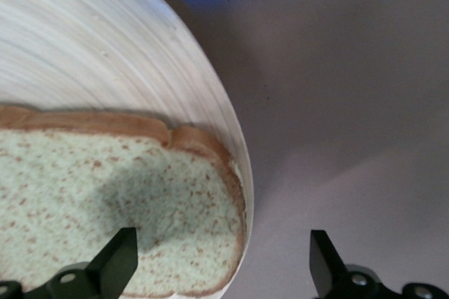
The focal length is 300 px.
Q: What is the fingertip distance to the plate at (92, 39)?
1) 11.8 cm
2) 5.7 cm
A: 1
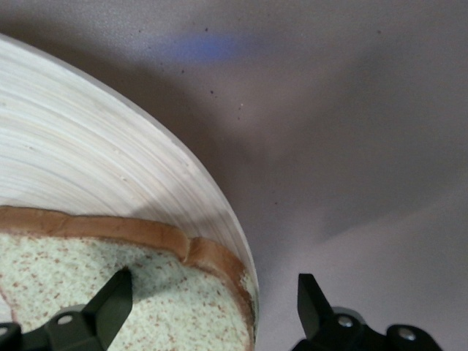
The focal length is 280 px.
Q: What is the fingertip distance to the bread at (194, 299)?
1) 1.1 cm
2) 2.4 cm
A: 2
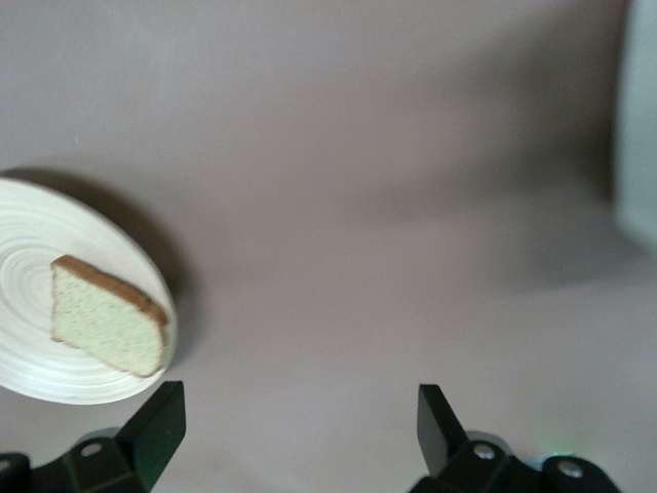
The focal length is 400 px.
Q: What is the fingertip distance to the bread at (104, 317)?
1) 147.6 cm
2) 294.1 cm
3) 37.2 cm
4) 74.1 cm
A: 3
